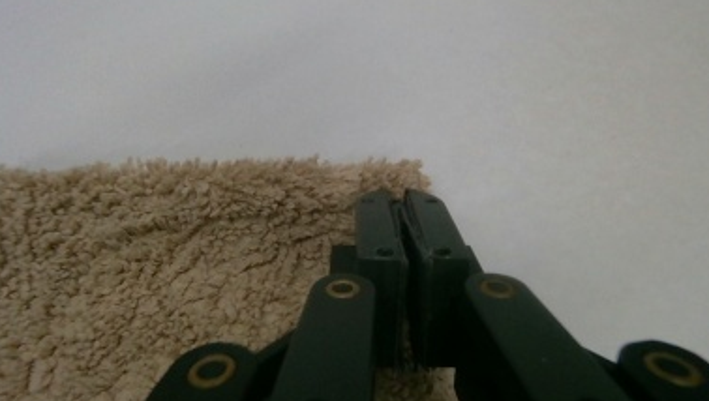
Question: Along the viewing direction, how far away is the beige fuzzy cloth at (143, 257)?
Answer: 9.0 cm

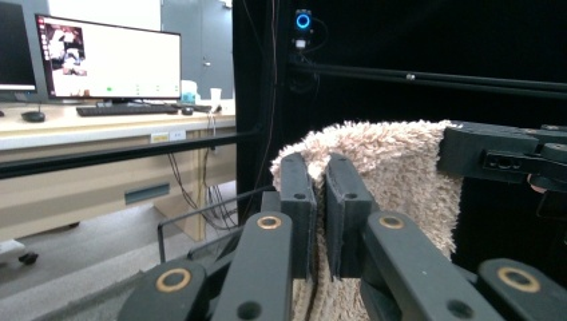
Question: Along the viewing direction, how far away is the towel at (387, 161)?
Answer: 15.4 cm

